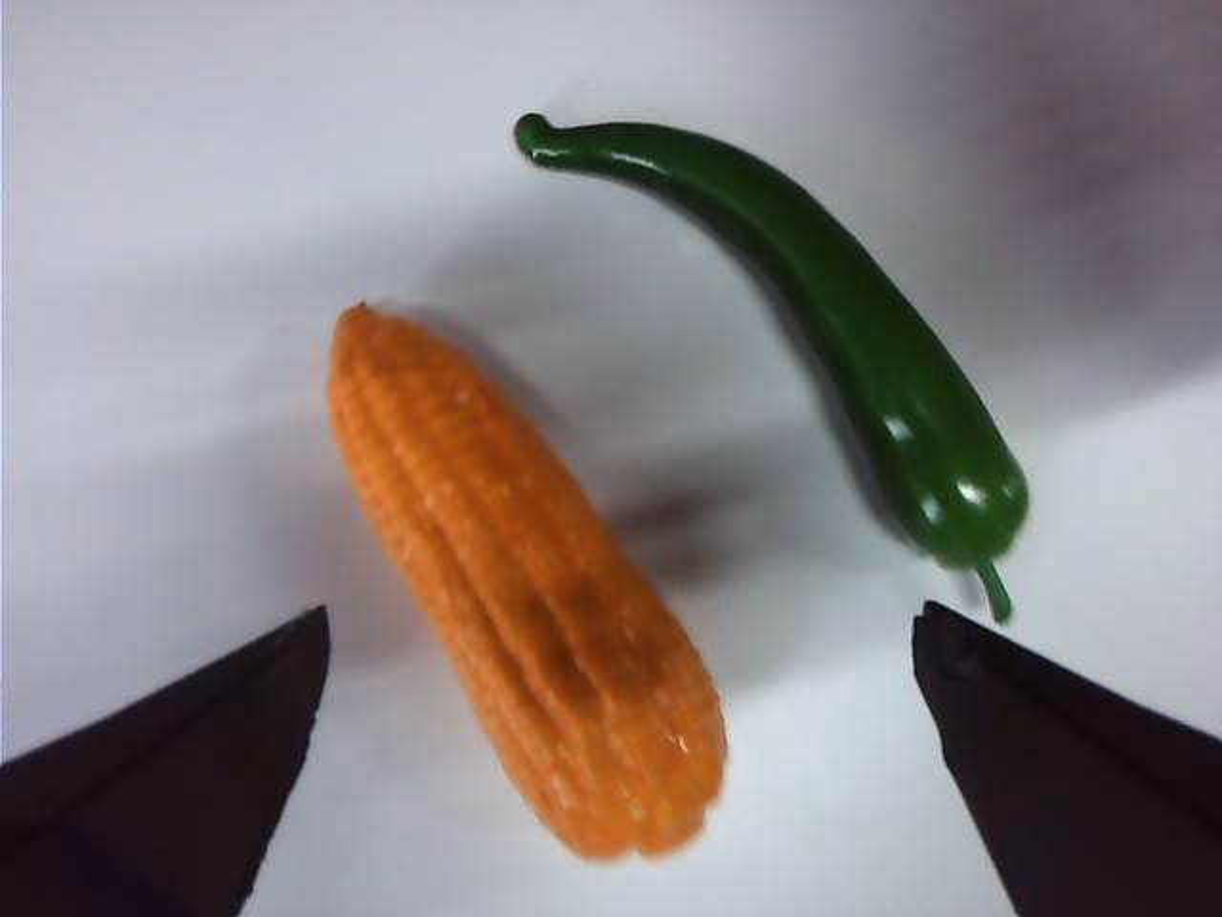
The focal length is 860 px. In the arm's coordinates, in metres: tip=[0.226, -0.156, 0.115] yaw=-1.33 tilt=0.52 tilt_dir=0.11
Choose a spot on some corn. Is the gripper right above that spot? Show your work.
Corn: at (587, 682)
Going straight down, the gripper lands at: (612, 627)
Gap right in the picture: about -0.006 m
Gap up in the picture: about -0.010 m
Picture right, in the arm's axes = (cos(yaw), sin(yaw)) = (cos(-1.33), sin(-1.33)) = (0.238, -0.971)
Picture up, in the arm's axes = (-sin(yaw), cos(yaw)) = (0.971, 0.238)
Move = gap right * picture right + gap up * picture up = -0.006 * (0.238, -0.971) + (-0.010) * (0.971, 0.238) = (-0.011, 0.003) m
Goal = tip + move = (0.226, -0.156) + (-0.011, 0.003) = (0.215, -0.153) m
Distance to move = sqrt((-0.011)^2 + 0.003^2) = 0.011 m
Lined up (within 0.02 m)? 0.011 < 0.02, so yes
